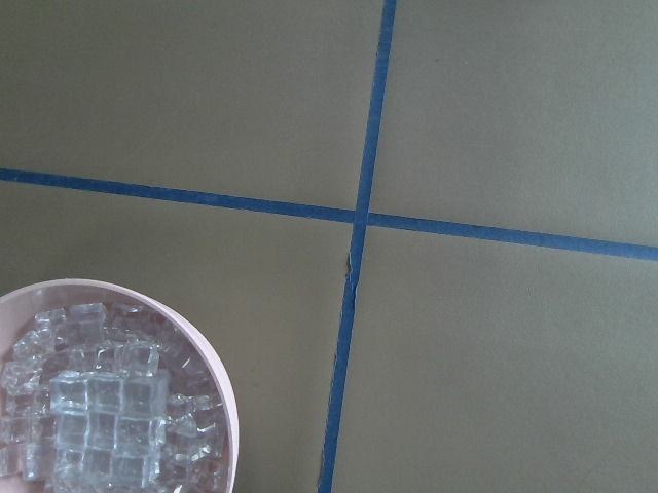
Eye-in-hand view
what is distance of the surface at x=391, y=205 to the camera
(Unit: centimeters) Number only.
37.4
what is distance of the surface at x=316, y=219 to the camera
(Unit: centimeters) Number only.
37.7
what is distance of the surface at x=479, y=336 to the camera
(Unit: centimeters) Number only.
36.3
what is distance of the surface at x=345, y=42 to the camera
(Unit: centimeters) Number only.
38.5
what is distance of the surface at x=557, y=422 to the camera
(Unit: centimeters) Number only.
35.5
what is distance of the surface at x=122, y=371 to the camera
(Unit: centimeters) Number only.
32.6
